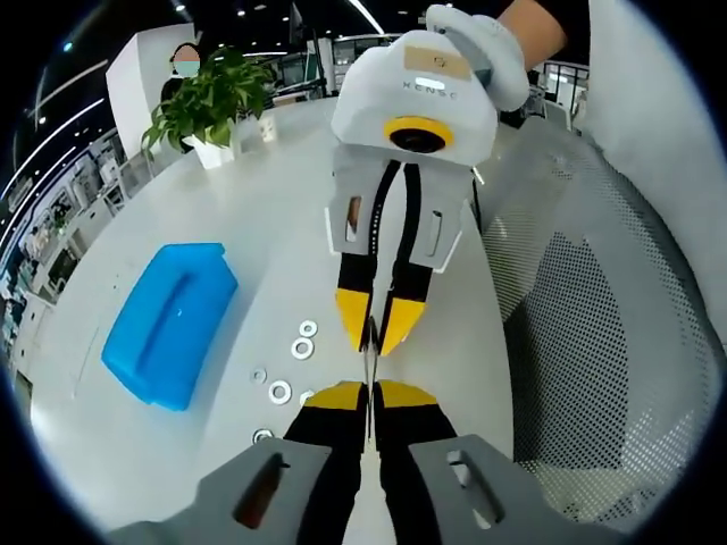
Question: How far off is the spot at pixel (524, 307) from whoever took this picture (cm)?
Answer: 20.5

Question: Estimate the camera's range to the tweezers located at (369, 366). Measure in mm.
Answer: 174

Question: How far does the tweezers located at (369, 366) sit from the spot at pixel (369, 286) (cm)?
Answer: 7.0

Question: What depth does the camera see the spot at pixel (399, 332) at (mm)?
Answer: 149

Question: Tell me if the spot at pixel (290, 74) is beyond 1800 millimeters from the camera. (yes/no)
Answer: yes

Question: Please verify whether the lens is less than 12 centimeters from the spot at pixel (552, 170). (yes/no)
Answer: no

